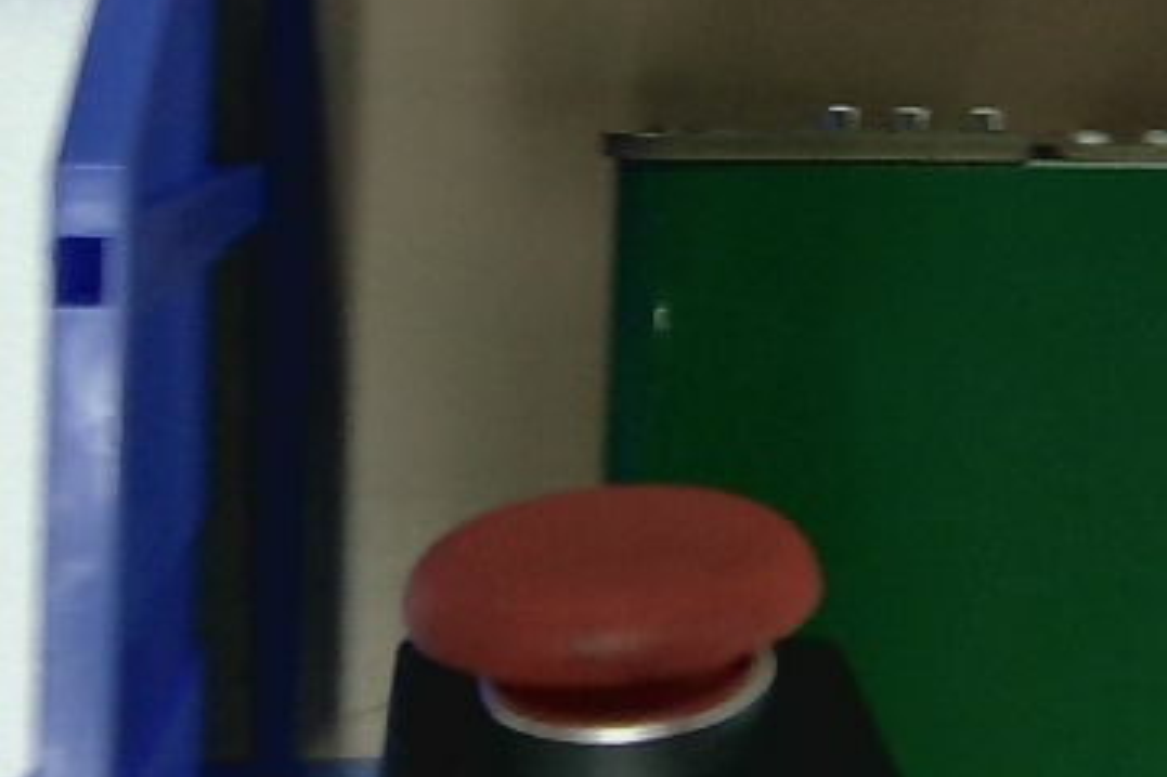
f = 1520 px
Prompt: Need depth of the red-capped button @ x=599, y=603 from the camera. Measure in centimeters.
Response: Approx. 14.0 centimeters.

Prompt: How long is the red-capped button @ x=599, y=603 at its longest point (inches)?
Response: Approx. 1.6 inches.

